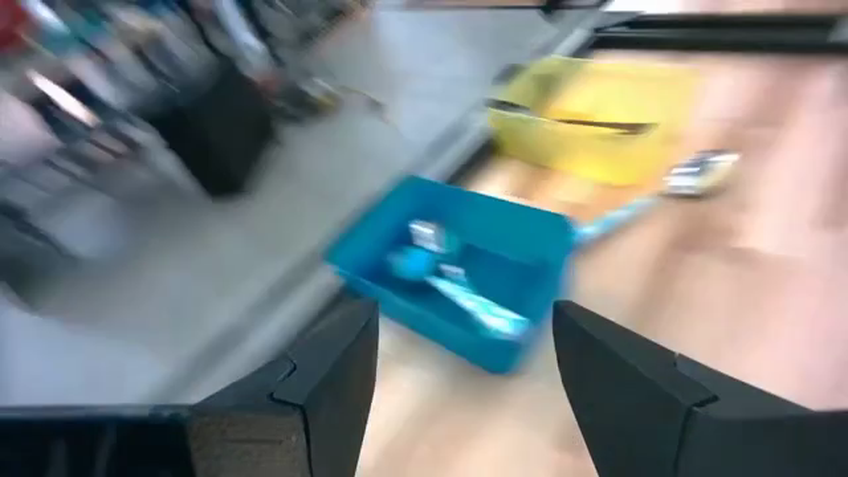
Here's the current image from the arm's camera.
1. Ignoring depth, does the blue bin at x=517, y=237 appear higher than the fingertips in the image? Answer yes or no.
yes
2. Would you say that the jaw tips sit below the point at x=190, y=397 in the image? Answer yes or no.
no
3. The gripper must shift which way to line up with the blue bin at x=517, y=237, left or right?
right
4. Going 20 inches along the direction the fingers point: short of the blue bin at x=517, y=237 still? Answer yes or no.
no
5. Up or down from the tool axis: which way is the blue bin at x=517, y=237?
down
